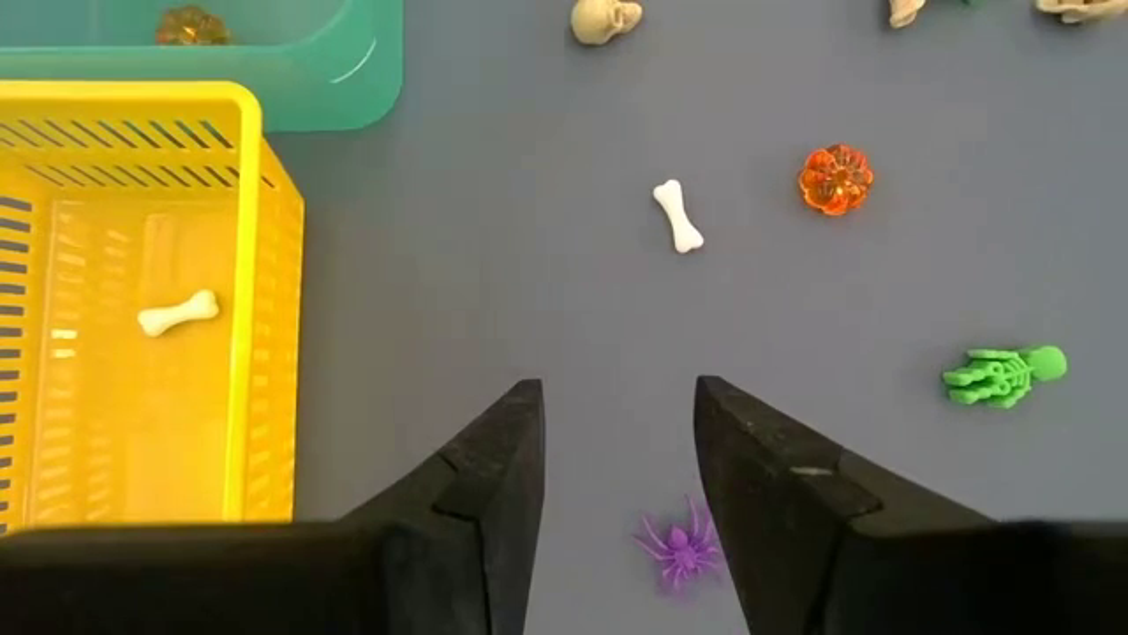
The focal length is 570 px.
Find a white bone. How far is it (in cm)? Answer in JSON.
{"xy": [177, 316], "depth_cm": 19.2}
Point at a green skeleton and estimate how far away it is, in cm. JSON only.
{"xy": [1001, 374], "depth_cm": 18.5}
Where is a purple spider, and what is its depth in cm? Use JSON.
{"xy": [681, 545], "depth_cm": 19.0}
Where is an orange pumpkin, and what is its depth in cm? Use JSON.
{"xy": [191, 27], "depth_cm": 19.2}
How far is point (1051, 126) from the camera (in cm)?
20.2
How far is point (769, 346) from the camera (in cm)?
19.7
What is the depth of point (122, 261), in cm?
19.9
